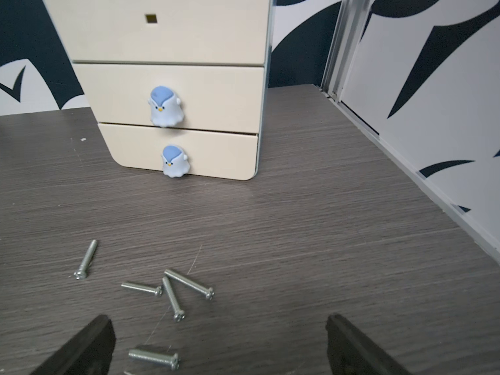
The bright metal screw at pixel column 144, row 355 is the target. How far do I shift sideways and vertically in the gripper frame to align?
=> left 5.2 cm, down 5.8 cm
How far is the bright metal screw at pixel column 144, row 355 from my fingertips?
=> 8.0 cm
